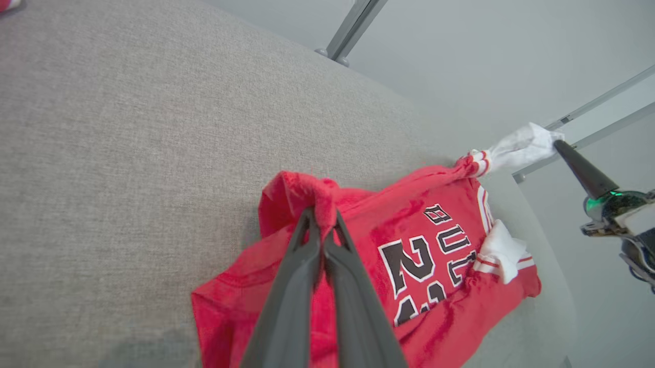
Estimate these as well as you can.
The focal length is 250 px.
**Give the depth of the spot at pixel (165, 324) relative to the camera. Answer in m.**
0.128 m

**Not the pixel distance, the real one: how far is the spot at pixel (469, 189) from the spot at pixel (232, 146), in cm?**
32.7 cm

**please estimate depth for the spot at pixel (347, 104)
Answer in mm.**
325 mm

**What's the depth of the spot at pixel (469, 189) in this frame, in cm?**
36.0 cm

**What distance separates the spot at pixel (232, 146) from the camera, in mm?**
196 mm

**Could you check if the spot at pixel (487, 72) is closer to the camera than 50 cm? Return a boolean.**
false

